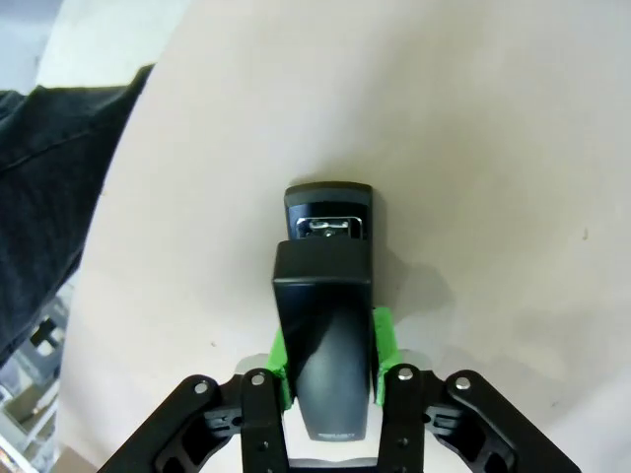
Is the black stapler seen at (327, 250) less than 20cm out from the lens? Return a boolean. Answer: True
Is point (354, 434) less than 30cm out from the lens? Return a boolean. Answer: True
Is point (555, 315) less than 8cm out from the lens? Return a boolean. Answer: False
